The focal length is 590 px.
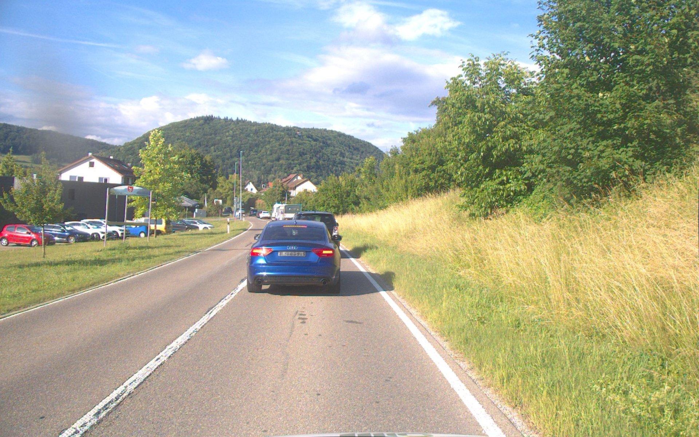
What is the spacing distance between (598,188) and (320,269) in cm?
925

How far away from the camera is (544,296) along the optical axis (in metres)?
9.57

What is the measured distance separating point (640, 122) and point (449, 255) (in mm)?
5462

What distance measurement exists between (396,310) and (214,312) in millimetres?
2873

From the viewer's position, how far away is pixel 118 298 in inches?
405

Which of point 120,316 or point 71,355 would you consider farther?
point 120,316

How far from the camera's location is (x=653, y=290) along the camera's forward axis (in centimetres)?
734

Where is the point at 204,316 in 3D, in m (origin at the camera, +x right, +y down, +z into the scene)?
(-2.24, 1.44, 8.73)

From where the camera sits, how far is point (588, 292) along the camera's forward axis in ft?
27.5

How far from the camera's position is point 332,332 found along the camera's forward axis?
7606mm

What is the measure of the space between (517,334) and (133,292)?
7440 mm

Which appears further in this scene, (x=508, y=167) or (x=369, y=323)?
(x=508, y=167)

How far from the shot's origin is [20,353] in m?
6.26

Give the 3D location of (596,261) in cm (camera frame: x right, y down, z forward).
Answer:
(347, 64, 845)

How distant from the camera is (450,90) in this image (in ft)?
76.2

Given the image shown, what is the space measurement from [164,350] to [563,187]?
14.8 m

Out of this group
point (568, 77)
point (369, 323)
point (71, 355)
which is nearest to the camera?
point (71, 355)

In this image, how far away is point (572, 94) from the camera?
1600 cm

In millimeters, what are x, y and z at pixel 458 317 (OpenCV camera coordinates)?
(1413, 1341, 8080)

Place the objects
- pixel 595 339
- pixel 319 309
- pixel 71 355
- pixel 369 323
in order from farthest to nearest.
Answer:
pixel 319 309 > pixel 369 323 > pixel 595 339 > pixel 71 355

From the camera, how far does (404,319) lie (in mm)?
8652

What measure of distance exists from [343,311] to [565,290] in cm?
339

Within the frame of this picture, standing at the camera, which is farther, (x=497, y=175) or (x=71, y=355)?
(x=497, y=175)
